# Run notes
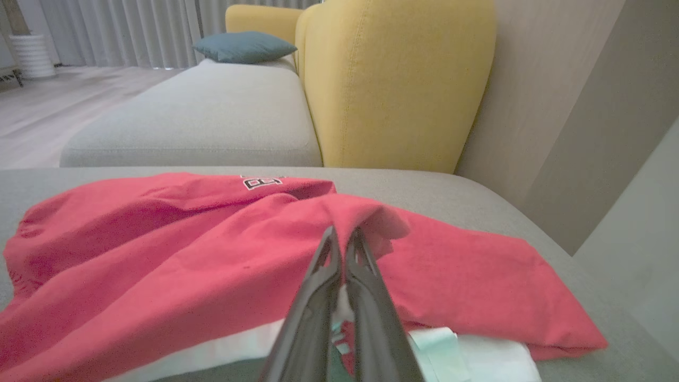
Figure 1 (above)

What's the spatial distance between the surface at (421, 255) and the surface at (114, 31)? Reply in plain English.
The surface at (421, 255) and the surface at (114, 31) are 4171 millimetres apart.
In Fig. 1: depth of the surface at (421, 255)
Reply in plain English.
In camera coordinates, the surface at (421, 255) has a depth of 213 millimetres.
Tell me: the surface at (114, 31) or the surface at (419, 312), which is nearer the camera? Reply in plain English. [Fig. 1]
Of the two, the surface at (114, 31) and the surface at (419, 312), the one nearest the camera is the surface at (419, 312).
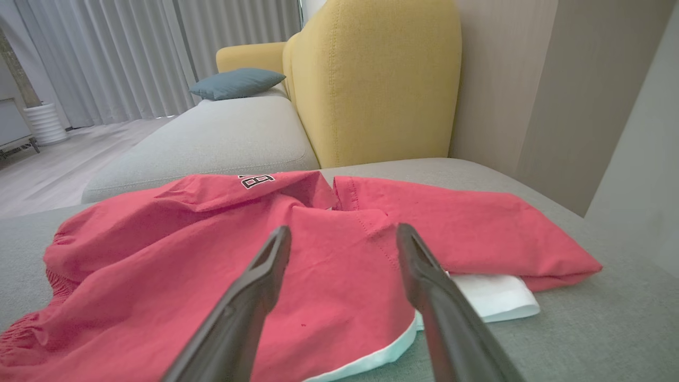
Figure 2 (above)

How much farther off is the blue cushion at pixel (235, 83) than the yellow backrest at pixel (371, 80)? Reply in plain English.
The extra depth of the blue cushion at pixel (235, 83) over the yellow backrest at pixel (371, 80) is 1012 millimetres.
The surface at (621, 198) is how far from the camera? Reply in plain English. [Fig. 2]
From the lens, the surface at (621, 198) is about 522 millimetres away.
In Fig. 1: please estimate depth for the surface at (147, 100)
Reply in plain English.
From the look of it, the surface at (147, 100) is 686 millimetres from the camera.
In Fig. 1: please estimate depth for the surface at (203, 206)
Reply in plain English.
The depth of the surface at (203, 206) is 183 millimetres.
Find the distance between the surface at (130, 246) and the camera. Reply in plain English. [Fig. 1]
The estimated depth of the surface at (130, 246) from the camera is 164 millimetres.
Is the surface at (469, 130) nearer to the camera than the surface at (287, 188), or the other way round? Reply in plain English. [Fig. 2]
Depth-wise, of the surface at (287, 188) and the surface at (469, 130), the nearer is the surface at (287, 188).
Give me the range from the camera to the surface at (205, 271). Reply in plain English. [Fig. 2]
From the lens, the surface at (205, 271) is about 203 millimetres away.
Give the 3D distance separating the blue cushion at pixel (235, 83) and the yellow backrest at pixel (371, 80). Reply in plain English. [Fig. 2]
The distance separating the blue cushion at pixel (235, 83) and the yellow backrest at pixel (371, 80) is roughly 1312 millimetres.
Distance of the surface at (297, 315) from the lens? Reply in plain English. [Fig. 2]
Along the camera's viewing axis, the surface at (297, 315) is 181 millimetres out.
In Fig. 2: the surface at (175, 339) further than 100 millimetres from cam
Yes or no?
yes
